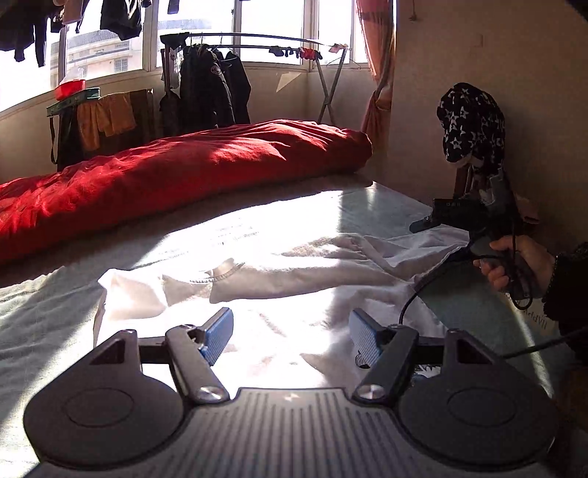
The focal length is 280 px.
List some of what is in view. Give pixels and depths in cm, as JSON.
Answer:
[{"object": "white sweatshirt", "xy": [279, 272], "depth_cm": 40.7}]

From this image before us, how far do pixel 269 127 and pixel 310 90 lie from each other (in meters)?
2.060

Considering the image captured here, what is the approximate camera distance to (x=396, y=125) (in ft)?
5.581

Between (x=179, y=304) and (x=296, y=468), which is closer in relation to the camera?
(x=296, y=468)

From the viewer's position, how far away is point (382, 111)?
71.17 inches

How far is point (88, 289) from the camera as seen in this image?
356 mm

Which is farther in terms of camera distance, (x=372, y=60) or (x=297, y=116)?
(x=297, y=116)

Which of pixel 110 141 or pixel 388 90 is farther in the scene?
pixel 388 90

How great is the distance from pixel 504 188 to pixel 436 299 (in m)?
0.188

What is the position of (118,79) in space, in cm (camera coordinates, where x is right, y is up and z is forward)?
(-139.2, 135.3, 156.9)

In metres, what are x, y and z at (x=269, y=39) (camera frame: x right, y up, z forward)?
(-0.199, 1.919, 1.980)

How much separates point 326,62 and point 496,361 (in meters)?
2.758

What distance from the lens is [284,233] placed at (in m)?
0.516

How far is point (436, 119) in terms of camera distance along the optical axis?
1.383m

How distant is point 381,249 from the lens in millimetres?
476

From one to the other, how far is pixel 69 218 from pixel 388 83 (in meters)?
2.004

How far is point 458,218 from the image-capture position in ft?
1.078

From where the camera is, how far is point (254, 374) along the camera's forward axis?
10.16 inches
